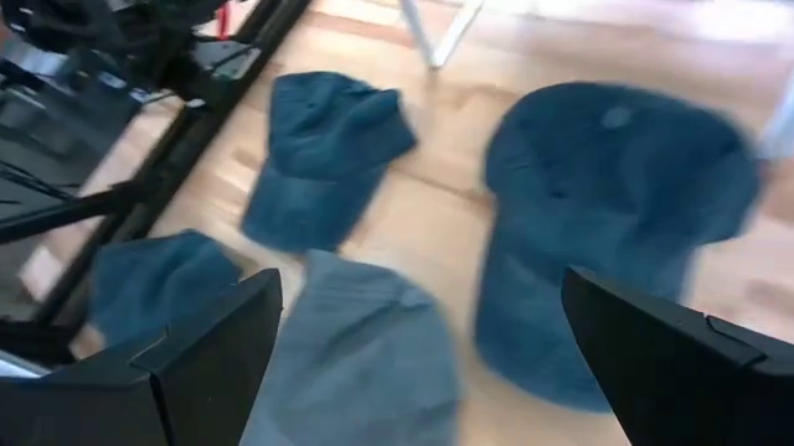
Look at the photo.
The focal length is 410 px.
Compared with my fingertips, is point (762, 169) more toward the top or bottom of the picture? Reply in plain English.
Point (762, 169) is nearer the top of the picture than the fingertips.
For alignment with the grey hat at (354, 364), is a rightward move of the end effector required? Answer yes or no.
no
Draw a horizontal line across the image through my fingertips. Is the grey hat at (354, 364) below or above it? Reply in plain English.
In the image, the grey hat at (354, 364) is below the fingertips.
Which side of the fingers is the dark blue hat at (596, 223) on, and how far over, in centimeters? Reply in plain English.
To line the gripper up with the dark blue hat at (596, 223), it needs to move 14cm right.
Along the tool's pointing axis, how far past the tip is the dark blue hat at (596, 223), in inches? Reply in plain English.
The fingertips would draw level with the dark blue hat at (596, 223) after a forward move of 7in.
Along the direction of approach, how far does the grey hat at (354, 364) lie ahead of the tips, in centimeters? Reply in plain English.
Ignoring sideways offset, the grey hat at (354, 364) is ahead of the fingertips along the gripper's axis by 15cm.
